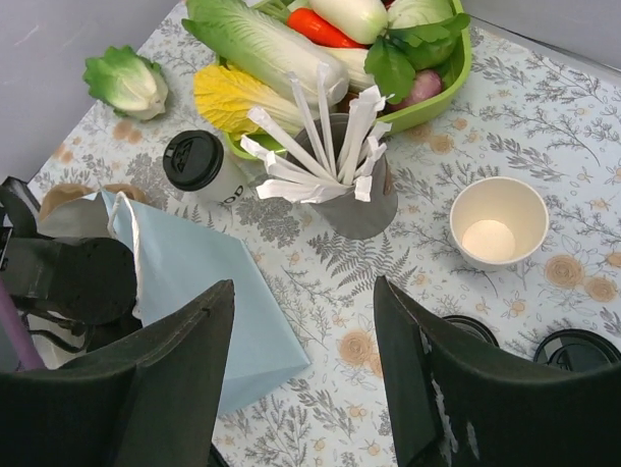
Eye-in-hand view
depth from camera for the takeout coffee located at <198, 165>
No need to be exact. 536 millimeters
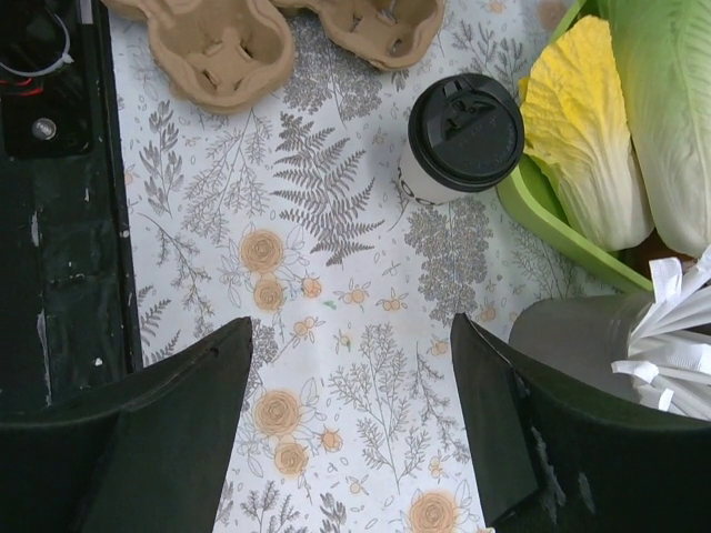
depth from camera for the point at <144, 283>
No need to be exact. 386 millimeters
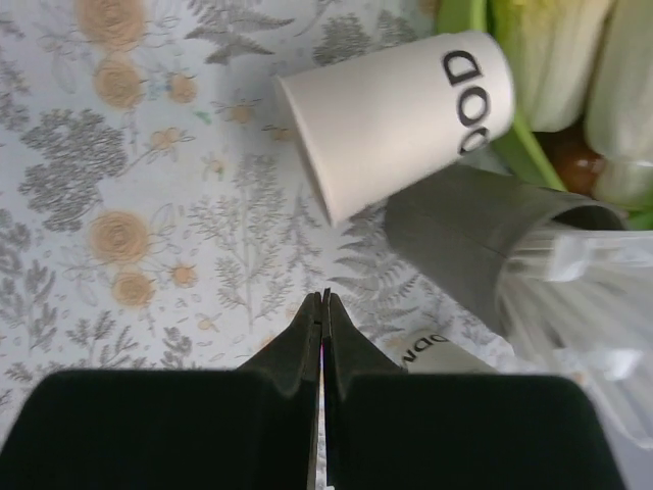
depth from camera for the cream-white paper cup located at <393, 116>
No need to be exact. 186 millimeters
